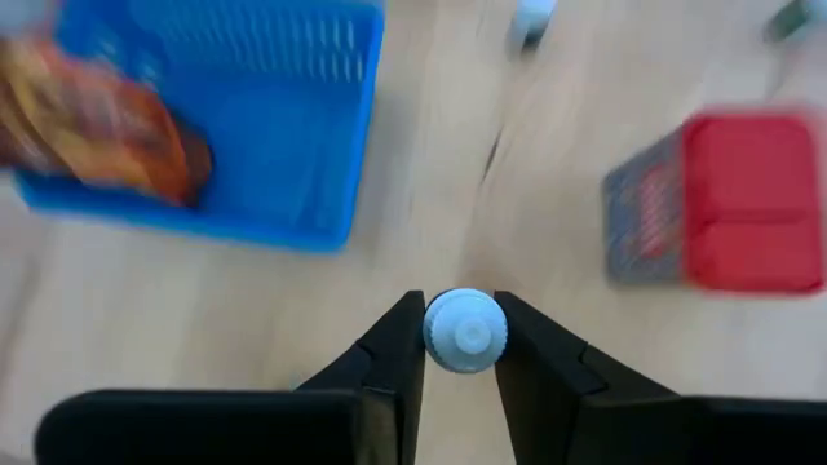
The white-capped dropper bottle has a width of 0.7 inches.
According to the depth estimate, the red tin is 5.6 inches from the camera.
